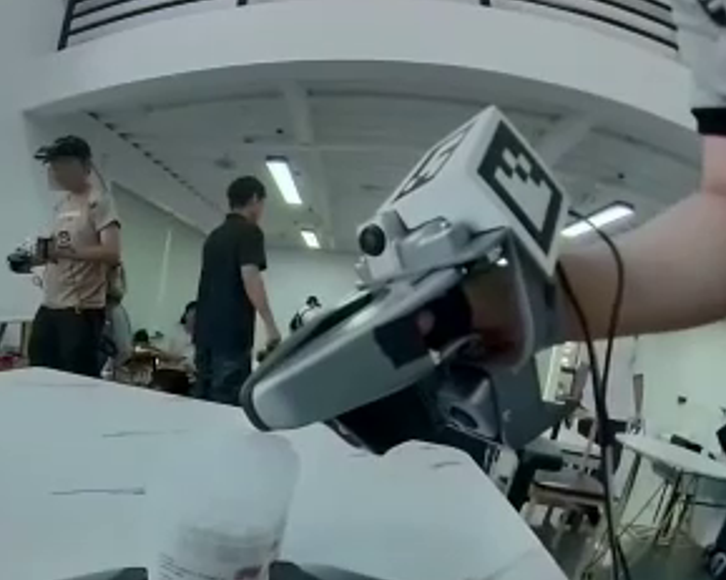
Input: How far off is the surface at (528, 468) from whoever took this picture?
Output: Approximately 2.0ft
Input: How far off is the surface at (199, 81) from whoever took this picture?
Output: Approximately 7.2ft
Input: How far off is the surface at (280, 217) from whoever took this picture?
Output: Approximately 16.8ft
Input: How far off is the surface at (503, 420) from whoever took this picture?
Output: Approximately 0.6ft
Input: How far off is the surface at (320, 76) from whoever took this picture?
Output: Approximately 7.4ft
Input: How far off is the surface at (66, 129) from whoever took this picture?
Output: Approximately 8.2ft
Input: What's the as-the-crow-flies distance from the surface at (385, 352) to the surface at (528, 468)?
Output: Approximately 2.0ft
